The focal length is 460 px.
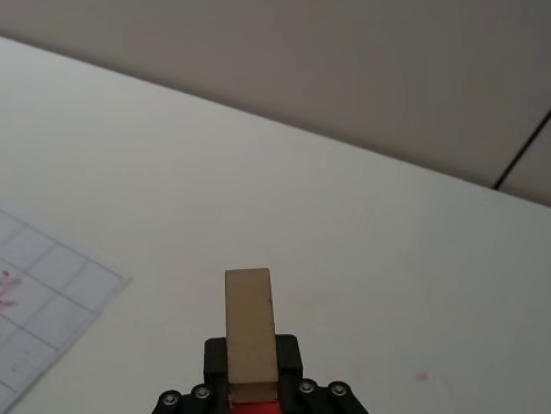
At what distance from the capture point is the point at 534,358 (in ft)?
1.025

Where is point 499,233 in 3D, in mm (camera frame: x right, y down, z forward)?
(178, 22, 374)

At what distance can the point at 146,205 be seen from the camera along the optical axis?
0.316 metres

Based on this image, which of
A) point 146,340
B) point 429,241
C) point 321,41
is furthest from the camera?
point 321,41

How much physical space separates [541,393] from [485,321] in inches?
2.11

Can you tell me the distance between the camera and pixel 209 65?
1.480ft

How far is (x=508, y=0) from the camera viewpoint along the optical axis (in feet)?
1.244

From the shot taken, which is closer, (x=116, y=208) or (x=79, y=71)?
(x=116, y=208)

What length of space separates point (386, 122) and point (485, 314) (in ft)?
0.700

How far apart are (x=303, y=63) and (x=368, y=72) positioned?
60 millimetres

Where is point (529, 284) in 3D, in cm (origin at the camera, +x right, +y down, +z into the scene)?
(19.0, 5.9, 35.0)

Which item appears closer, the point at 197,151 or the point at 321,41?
the point at 197,151

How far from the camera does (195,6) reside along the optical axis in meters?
0.416

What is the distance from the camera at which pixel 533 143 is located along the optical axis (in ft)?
1.480

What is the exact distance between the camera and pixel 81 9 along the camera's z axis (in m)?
0.431

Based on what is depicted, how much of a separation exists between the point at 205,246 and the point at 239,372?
158 millimetres

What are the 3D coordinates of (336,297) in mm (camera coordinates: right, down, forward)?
(41, 61, 306)

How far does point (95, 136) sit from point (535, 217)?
0.365 meters

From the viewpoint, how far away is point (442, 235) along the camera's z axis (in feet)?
1.177

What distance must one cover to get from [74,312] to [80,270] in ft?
0.093

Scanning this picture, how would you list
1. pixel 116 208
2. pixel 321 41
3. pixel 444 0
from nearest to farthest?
pixel 116 208 → pixel 444 0 → pixel 321 41

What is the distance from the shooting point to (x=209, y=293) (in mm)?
285
